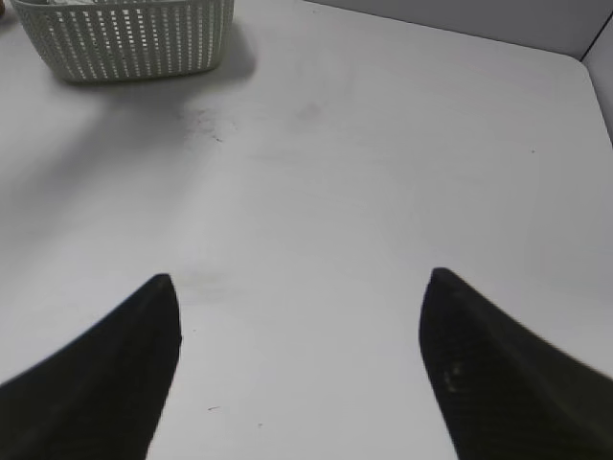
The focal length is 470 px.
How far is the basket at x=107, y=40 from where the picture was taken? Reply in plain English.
The distance from the camera to the basket comes out to 43.9cm.

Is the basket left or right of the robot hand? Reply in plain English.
To grasp the basket, the jaws have to slide left.

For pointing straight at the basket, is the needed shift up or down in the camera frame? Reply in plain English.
In my own camera frame, to point at the basket I have to go up.

